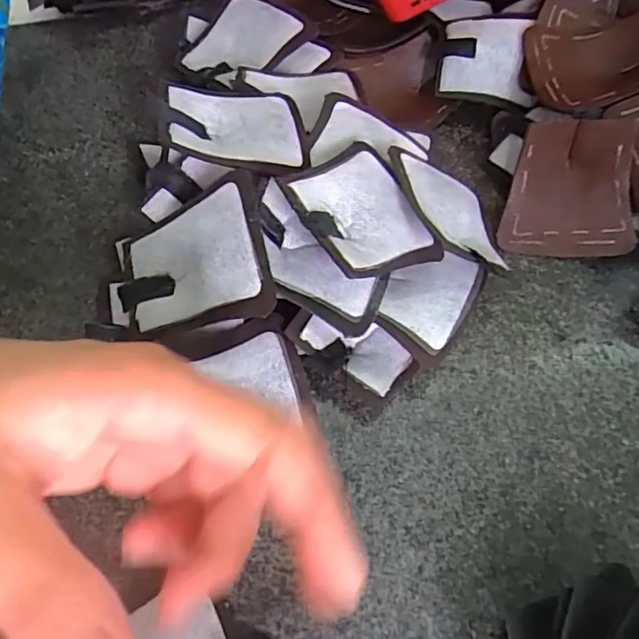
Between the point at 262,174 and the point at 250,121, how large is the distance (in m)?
0.041

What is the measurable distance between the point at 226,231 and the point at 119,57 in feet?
0.759

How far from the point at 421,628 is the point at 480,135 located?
29.9cm

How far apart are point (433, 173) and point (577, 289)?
0.108 meters

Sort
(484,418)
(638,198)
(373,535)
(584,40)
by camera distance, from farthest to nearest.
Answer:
(584,40) > (638,198) > (484,418) > (373,535)

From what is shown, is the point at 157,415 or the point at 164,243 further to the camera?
the point at 164,243

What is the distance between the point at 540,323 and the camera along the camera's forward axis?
309mm

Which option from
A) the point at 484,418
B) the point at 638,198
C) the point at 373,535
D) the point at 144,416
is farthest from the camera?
the point at 638,198

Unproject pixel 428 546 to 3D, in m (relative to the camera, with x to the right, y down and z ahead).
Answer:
(0.049, 0.104, 0.252)

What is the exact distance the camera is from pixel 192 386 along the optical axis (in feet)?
0.490

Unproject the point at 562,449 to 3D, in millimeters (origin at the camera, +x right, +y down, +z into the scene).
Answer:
(122, 65, 276)

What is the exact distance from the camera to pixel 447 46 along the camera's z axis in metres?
0.360

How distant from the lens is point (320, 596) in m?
0.149

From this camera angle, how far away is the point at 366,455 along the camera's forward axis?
10.62 inches

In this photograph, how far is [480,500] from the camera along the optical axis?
262mm

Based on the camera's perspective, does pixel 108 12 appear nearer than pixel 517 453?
No

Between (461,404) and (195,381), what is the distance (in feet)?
0.572

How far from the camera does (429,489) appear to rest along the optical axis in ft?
0.865

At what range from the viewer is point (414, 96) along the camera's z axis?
0.375 m

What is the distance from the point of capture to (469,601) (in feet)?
0.795

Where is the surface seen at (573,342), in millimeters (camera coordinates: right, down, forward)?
(141, 13, 305)

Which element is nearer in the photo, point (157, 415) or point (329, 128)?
point (157, 415)

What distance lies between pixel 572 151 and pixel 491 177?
52mm
